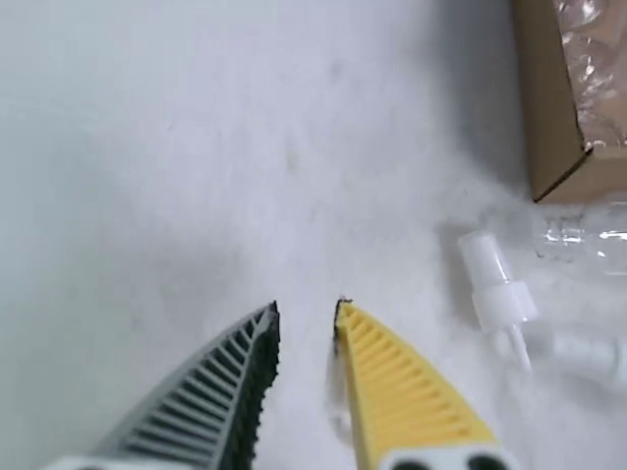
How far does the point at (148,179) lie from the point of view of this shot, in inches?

9.0 inches.

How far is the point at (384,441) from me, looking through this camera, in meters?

0.083 meters.

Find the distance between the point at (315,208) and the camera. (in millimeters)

216 millimeters.

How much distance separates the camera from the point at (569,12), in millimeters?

177 millimeters.

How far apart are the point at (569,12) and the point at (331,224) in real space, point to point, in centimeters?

12.6 centimeters.

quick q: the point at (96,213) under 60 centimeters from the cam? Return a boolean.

True

